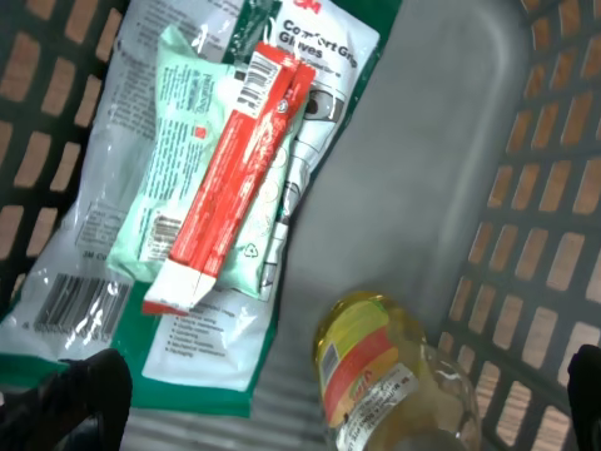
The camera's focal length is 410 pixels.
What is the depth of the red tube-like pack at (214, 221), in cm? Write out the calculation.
True span ≈ 14.5 cm
Endpoints: (175, 312), (288, 55)
Apparent span = √((288 − 175)² + (312 − 55)²) = 281 px
Depth = focal length × true span ÷ apparent span = 410 × 14.5 ÷ 281 = 21.2 cm
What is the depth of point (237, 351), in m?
0.240
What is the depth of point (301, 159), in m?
0.234
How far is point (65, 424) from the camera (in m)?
0.069
